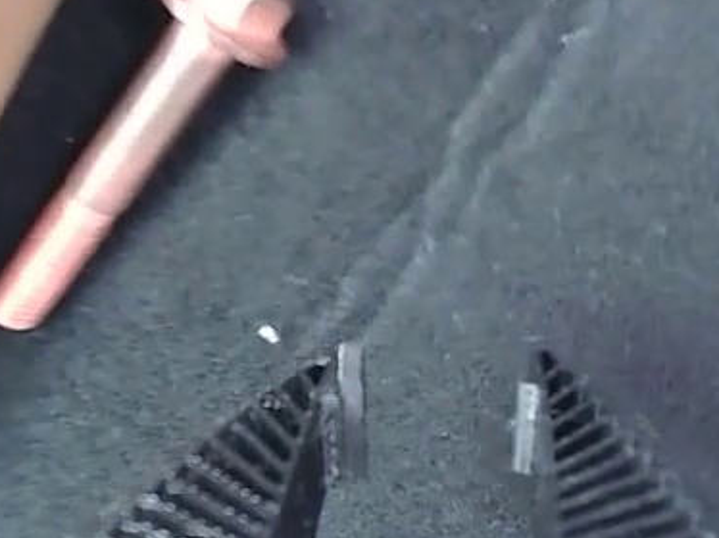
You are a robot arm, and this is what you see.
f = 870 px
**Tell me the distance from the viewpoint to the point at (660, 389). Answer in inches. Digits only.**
5.9

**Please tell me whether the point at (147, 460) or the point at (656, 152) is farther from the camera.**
point at (147, 460)

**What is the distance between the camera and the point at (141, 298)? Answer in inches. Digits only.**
6.0

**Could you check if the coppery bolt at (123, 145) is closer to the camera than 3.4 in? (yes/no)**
No

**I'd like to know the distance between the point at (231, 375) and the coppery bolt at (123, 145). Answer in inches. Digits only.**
1.8

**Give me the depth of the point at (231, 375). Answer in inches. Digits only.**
6.2

